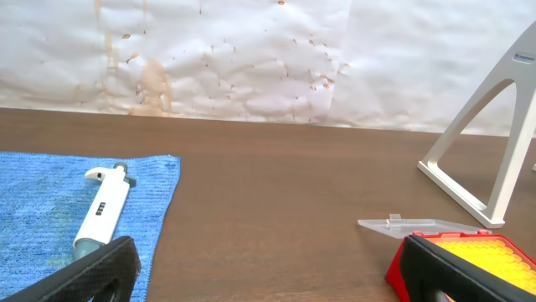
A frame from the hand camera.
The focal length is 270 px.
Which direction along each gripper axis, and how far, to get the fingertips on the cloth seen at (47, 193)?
The gripper should go 0.286 m left, 0.125 m down and 0.194 m forward.

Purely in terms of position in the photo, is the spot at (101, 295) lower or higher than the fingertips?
The spot at (101, 295) is lower in the photo.

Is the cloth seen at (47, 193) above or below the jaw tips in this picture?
In the picture, the cloth seen at (47, 193) is above the jaw tips.

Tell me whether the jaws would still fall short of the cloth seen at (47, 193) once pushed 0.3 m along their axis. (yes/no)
no

